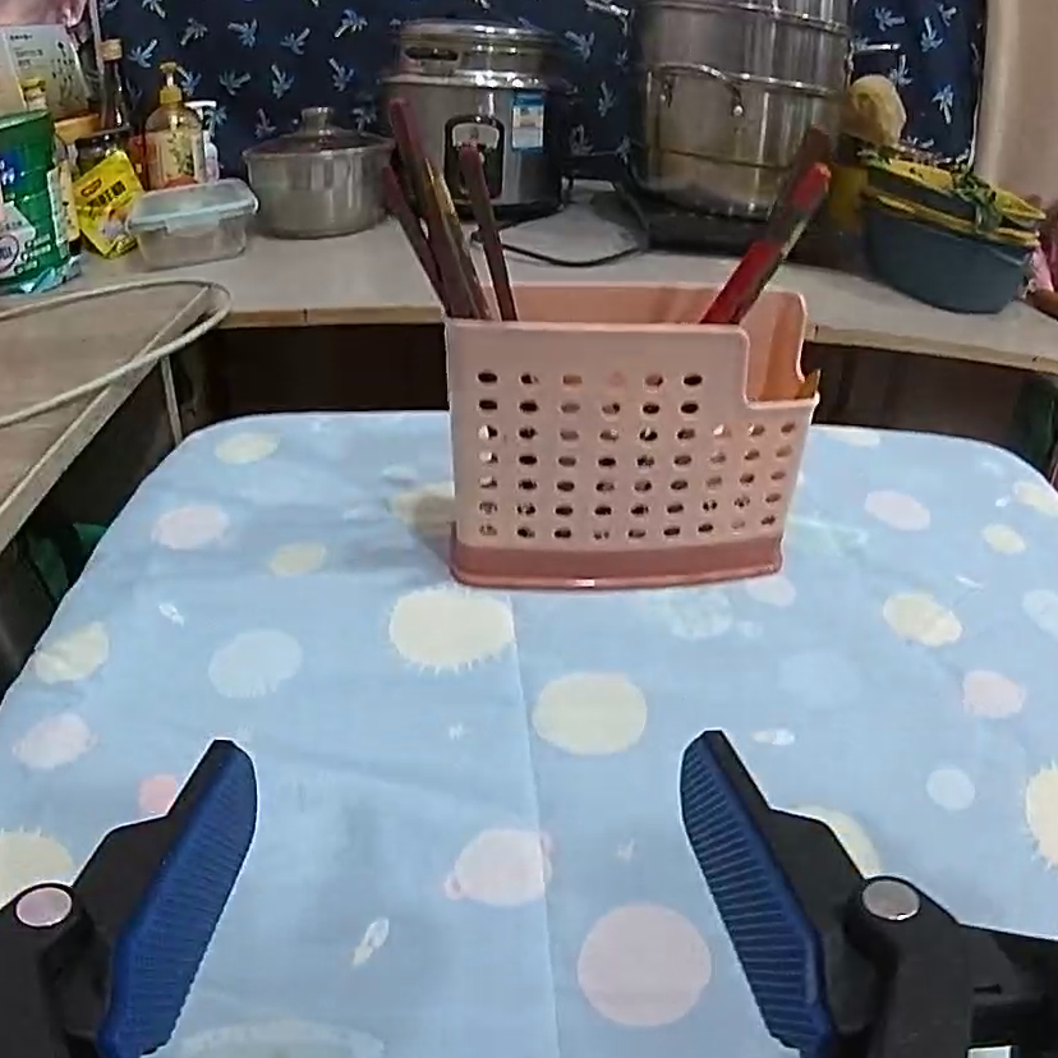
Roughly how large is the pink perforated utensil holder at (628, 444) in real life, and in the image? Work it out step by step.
Real size ~ 15.7 cm
Edges: (629, 285), (635, 585)
Size in pixels = sqrt((635 - 629)**2 + (585 - 285)**2) = 300 px
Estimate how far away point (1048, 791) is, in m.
0.275
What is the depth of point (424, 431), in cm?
55.6
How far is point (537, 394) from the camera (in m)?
0.353
